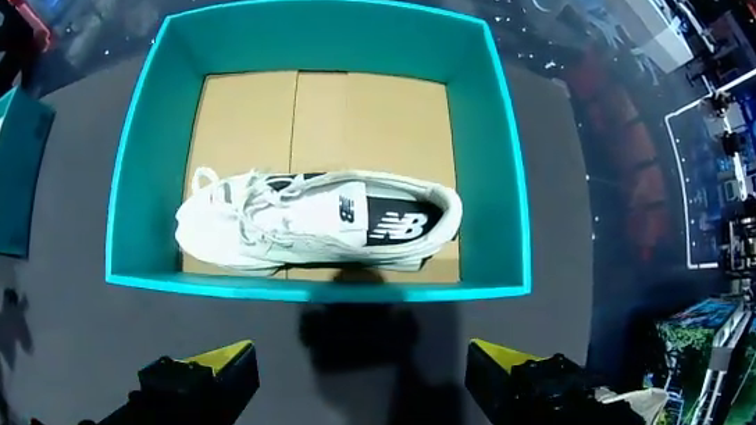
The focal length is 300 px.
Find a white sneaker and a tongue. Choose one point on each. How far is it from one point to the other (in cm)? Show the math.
White sneaker: at (255, 222), depth: about 25.5 cm
Tongue: at (332, 211), depth: about 24.0 cm
Difference across the image: about 7.3 cm
Depth difference = 25.5 - 24.0 = 1.5 cm
Straight-line distance = sqrt(difference across the image^2 + depth difference^2) = sqrt(7.3^2 + 1.5^2) = 7.5 cm
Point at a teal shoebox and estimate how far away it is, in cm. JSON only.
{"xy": [280, 32], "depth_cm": 27.4}
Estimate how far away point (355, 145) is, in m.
0.356
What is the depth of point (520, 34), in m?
0.426
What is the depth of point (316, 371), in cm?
33.0
